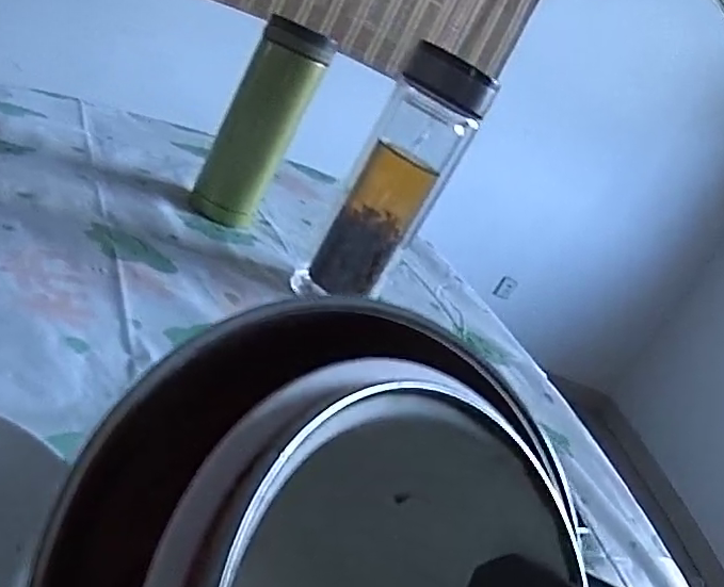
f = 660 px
1. Could you check which is nearer to the camera, point <407, 10> or point <133, 148>?
point <133, 148>
2. Could you check which is nearer to the camera, point <692, 541> or point <38, 104>?
point <38, 104>
3. Could you check which is nearer to the camera, point <237, 368> or point <107, 112>?
point <237, 368>
4. Checking: how far is point <539, 56> from point <133, 148>?
~195.0 centimetres
5. Less than 300 centimetres from the camera: is that where point <539, 56> is?
yes
